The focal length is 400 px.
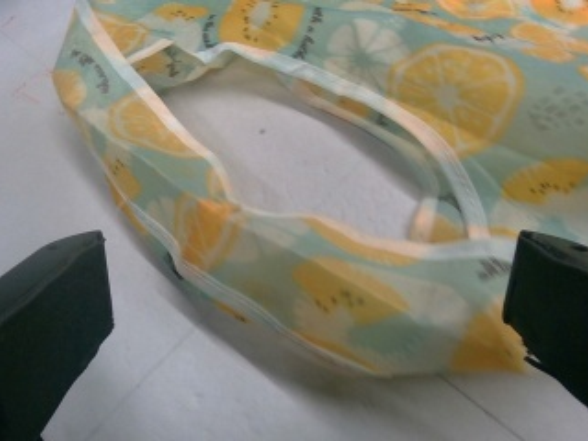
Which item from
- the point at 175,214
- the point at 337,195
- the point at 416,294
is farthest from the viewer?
the point at 337,195

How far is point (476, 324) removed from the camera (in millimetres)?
104

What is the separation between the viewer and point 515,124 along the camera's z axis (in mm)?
151

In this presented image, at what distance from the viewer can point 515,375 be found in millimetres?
144

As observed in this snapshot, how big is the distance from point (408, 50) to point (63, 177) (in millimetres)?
175

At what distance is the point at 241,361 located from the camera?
0.485 feet

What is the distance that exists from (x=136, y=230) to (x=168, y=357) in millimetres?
61

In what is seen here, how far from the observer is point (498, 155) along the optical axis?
156mm

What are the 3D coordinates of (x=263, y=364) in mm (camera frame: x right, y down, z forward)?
(-11, 53, 147)

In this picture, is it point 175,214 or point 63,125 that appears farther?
point 63,125

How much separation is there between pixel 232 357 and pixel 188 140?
3.39 inches

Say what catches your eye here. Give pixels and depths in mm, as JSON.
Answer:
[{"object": "handle", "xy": [322, 294], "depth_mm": 113}]

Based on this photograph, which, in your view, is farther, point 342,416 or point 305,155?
point 305,155

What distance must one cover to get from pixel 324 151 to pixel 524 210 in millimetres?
89

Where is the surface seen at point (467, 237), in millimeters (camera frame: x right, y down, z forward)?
(69, 7, 164)

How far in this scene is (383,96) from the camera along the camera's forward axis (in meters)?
0.182

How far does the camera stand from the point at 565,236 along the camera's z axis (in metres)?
0.156

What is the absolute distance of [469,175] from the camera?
16.2 centimetres
